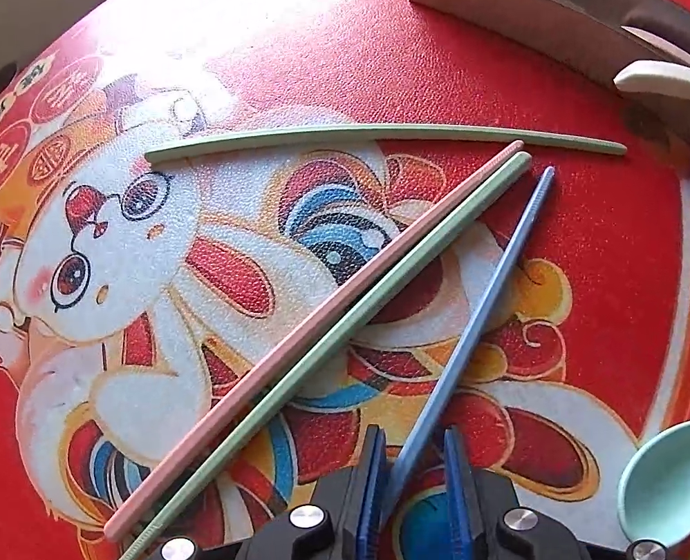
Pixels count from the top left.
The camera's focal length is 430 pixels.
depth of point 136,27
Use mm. 270 millimetres
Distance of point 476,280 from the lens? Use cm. 14 centimetres
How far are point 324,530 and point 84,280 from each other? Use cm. 16 centimetres
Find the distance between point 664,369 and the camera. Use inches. 5 inches
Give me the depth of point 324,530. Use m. 0.07 metres
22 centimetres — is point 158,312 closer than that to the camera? yes
